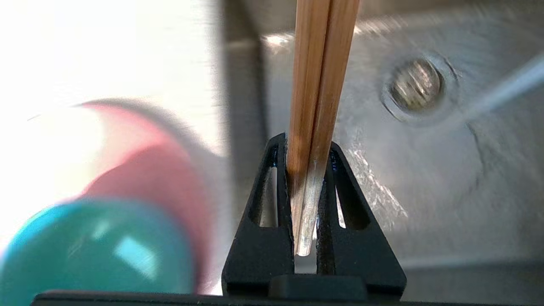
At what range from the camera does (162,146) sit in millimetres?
212

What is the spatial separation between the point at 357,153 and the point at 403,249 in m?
0.152

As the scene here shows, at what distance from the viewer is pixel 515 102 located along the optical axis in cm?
39.3

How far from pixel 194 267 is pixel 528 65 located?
1.679ft

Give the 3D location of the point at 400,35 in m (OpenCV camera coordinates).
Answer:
(0.185, -0.179, 0.403)

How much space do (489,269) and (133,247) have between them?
442 millimetres

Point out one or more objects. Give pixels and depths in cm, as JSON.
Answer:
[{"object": "chopsticks", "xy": [318, 85], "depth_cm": 8.5}]

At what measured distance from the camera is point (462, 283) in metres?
0.368

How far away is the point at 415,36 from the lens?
0.401 m

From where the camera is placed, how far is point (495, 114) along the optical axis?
39.5 centimetres

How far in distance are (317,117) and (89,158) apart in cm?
20.2

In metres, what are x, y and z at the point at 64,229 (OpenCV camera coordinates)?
(-0.152, 0.052, 0.196)

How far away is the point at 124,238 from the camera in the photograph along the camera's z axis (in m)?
0.205

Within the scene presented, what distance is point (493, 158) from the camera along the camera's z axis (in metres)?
0.393

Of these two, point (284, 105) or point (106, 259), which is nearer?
point (106, 259)

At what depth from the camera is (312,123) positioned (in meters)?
0.093

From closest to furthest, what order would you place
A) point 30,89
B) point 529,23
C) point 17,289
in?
point 17,289 < point 30,89 < point 529,23

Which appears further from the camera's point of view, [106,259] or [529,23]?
[529,23]
